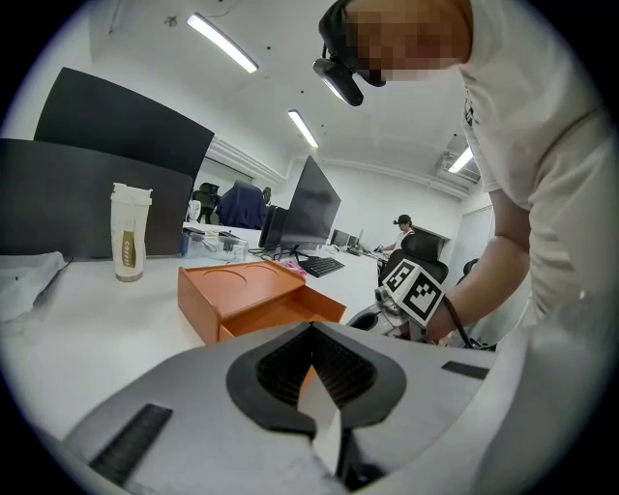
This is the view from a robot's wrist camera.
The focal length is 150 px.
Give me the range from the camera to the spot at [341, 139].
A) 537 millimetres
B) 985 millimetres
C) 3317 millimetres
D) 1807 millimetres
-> C) 3317 millimetres
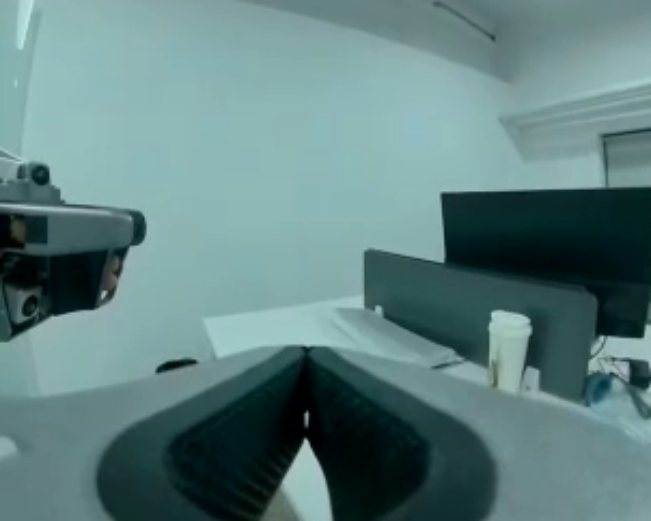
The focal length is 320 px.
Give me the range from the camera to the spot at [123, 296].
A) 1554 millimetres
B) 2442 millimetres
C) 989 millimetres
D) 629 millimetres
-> A) 1554 millimetres
